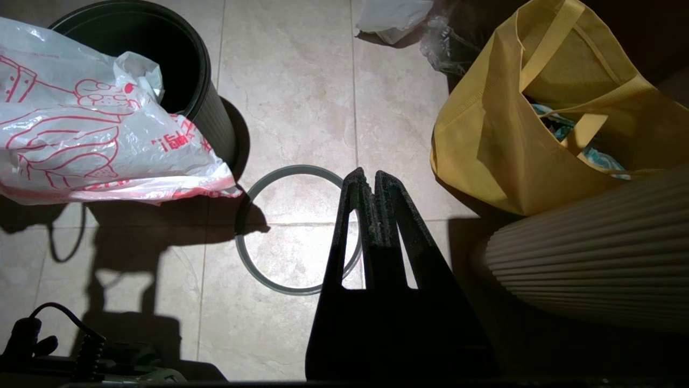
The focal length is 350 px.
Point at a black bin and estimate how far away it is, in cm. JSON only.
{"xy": [118, 26], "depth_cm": 53.4}
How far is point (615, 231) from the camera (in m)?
0.35
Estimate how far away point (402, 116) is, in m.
0.76
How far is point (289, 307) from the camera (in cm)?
65.0
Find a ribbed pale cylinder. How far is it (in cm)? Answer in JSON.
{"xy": [589, 259], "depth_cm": 38.7}
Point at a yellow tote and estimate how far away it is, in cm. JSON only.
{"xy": [553, 60], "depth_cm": 48.0}
